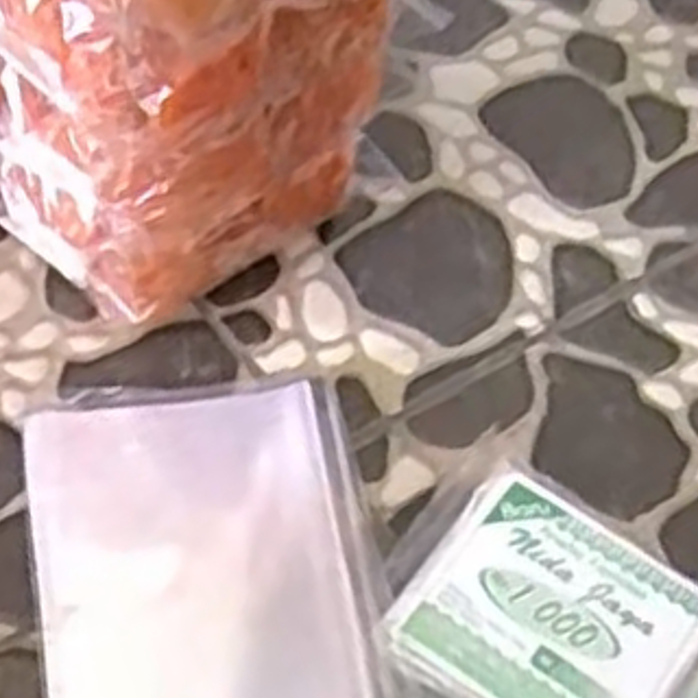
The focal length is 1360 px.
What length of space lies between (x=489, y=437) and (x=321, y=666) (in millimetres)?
139

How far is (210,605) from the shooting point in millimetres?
541

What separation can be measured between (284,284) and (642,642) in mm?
232

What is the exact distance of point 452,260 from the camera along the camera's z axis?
2.197 ft

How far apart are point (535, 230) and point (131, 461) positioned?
240 millimetres

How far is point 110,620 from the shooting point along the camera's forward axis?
0.540 m

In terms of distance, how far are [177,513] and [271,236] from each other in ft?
0.474

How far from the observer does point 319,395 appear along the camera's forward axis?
2.002 feet

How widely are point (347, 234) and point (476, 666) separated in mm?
239

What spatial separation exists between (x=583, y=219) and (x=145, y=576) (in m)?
0.292

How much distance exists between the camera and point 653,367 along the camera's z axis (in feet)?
2.132

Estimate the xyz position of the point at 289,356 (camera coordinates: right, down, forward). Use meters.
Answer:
(-0.028, 0.004, 0.630)

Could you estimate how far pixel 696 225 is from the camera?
700 millimetres

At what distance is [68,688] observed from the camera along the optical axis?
52.3 centimetres

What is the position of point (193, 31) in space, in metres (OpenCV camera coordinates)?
(-0.056, -0.113, 0.482)

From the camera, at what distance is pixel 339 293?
65.1 cm

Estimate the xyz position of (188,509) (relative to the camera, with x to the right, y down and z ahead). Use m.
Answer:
(-0.067, 0.067, 0.564)

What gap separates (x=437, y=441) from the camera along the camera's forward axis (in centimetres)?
61.3
